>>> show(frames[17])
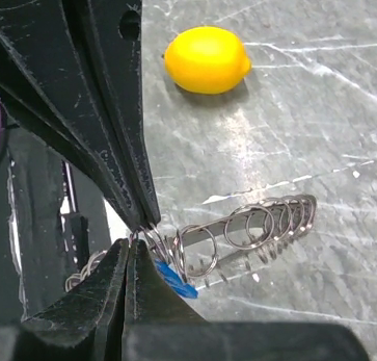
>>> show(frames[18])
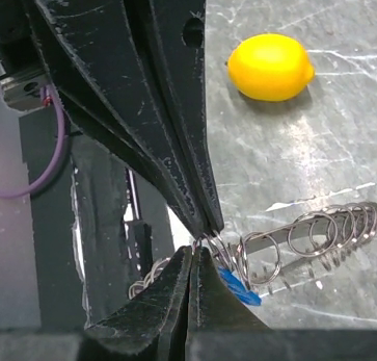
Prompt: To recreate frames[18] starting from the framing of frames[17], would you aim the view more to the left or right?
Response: left

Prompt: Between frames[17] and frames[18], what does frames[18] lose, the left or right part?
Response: right

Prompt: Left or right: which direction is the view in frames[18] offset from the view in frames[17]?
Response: left

